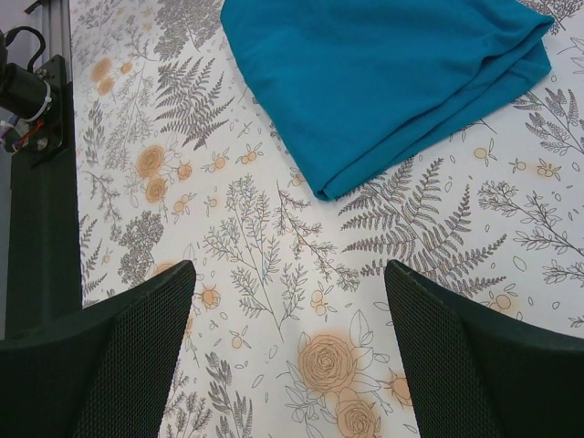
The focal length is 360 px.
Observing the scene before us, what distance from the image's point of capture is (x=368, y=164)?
0.272m

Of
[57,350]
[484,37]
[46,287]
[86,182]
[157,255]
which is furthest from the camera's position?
[86,182]

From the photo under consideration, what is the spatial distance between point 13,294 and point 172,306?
428 millimetres

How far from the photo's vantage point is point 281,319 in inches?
11.06

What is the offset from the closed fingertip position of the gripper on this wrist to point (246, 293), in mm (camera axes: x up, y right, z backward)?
(-40, -37, -151)

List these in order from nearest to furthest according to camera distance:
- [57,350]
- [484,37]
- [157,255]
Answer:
[57,350]
[484,37]
[157,255]

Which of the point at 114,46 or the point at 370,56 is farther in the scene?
the point at 114,46

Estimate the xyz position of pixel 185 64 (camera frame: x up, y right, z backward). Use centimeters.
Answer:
(19.2, -12.9, -43.1)

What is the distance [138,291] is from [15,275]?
1.464ft

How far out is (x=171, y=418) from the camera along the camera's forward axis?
0.293 m

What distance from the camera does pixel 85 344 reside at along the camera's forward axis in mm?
73

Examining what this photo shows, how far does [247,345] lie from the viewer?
0.285 metres

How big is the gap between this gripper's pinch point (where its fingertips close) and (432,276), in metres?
0.139

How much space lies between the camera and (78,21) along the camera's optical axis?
0.584 meters

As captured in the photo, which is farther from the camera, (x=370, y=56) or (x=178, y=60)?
(x=178, y=60)

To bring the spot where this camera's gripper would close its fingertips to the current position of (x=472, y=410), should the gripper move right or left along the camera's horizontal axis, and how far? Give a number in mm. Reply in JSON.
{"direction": "right", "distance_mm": 41}

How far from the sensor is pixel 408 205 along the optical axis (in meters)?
0.269

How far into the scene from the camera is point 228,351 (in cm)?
29.0

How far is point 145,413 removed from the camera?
10.2 centimetres

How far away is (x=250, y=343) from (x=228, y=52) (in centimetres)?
31.6

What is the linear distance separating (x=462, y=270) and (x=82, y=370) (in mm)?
230

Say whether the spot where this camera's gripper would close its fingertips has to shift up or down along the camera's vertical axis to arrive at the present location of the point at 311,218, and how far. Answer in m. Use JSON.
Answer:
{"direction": "up", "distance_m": 0.023}

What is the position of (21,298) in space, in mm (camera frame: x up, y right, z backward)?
(-90, -320, -419)

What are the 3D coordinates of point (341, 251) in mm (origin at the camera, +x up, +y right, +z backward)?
(-22, 38, -279)

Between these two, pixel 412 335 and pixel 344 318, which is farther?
pixel 344 318

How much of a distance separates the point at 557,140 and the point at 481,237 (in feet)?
0.277

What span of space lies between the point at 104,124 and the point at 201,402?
366mm
